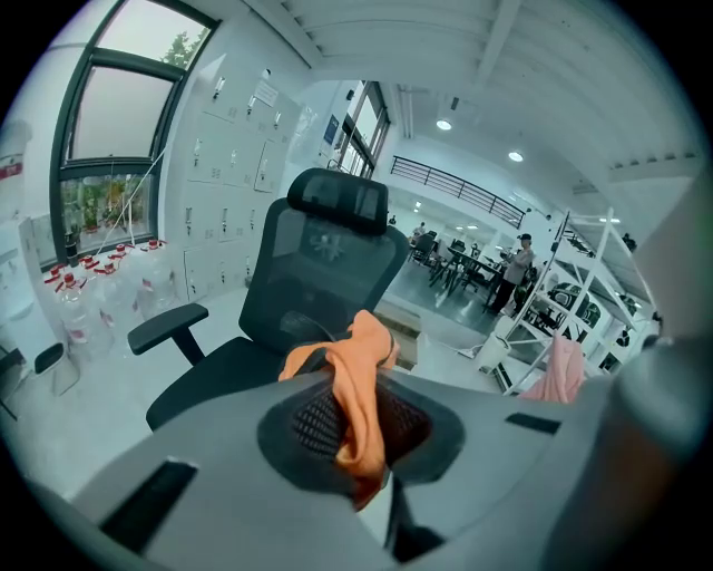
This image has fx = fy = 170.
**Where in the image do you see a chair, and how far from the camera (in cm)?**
(334,255), 54.3 cm

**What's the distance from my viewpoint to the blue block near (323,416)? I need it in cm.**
I can't find the blue block in this picture.

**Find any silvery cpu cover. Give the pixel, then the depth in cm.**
No silvery cpu cover in view, so I can't say.

